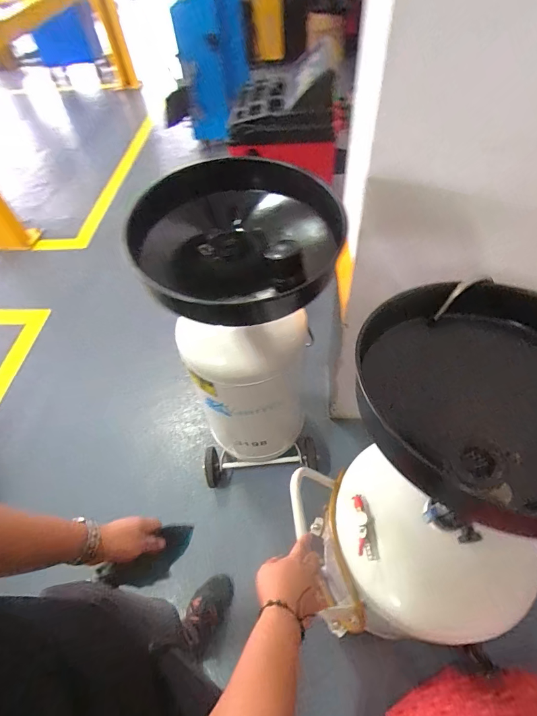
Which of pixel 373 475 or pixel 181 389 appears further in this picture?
pixel 181 389

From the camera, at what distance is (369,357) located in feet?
2.136

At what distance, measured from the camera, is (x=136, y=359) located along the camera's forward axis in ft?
7.125

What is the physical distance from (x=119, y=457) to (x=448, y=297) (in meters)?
1.542

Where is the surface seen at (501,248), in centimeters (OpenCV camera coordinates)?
(74.1, -35.0, 117.9)

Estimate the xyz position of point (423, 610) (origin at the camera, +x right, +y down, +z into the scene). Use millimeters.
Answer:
(288, 470, 689)

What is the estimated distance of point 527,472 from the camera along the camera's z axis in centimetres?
55.3

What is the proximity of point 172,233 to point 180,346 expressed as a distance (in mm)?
318

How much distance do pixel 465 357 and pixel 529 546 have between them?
1.184 feet

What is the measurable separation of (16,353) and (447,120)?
2.217 metres

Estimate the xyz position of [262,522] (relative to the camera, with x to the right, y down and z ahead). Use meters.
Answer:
(-0.021, 0.610, 1.373)

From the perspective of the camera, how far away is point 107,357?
2201 mm

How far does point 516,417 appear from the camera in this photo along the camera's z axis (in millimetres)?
589

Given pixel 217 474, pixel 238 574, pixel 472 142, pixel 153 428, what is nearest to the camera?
pixel 472 142

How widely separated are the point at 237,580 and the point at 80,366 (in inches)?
59.25

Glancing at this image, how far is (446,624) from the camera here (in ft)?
2.183

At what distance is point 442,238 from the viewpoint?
3.407 feet

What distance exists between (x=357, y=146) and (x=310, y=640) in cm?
156.9

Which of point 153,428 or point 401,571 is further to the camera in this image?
point 153,428

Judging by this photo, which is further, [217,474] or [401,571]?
[217,474]

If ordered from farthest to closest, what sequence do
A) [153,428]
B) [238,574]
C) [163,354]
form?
[163,354]
[153,428]
[238,574]

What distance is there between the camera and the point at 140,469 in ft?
5.245

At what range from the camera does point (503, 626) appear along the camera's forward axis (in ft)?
2.063
